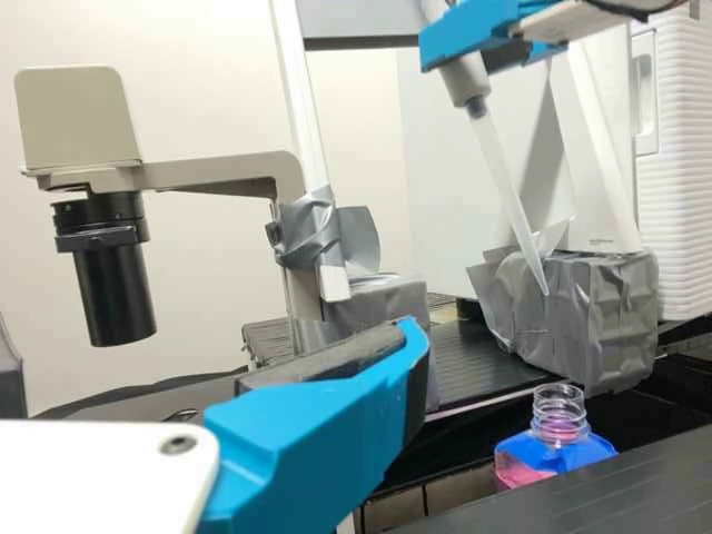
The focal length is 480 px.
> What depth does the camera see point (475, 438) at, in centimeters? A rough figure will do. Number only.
63
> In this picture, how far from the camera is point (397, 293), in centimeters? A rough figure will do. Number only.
41
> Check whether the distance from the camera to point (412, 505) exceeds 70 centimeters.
No
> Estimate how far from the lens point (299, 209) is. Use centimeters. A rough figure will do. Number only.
38
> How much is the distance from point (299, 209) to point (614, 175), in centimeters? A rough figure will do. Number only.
29
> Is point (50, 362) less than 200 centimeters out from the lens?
Yes
